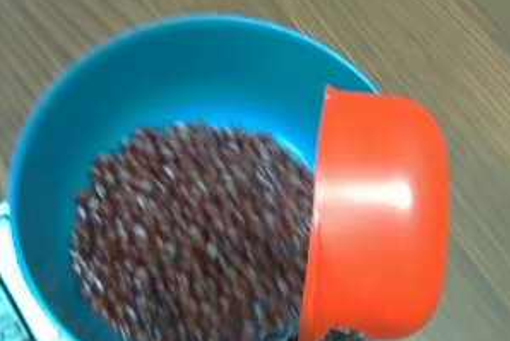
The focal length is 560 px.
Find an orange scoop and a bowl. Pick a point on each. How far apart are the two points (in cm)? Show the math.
Orange scoop: at (379, 252), depth ~ 11.5 cm
Bowl: at (218, 69), depth ~ 28.1 cm
Gap in the image plane ~ 9.1 cm
Depth gap = 28.1 - 11.5 = 16.6 cm
Total distance = sqrt(gap in the image plane**2 + depth gap**2) = sqrt(9.1**2 + 16.6**2) = 18.9 cm
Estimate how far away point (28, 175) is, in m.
0.212
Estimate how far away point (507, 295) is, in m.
0.356
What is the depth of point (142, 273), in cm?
24.7
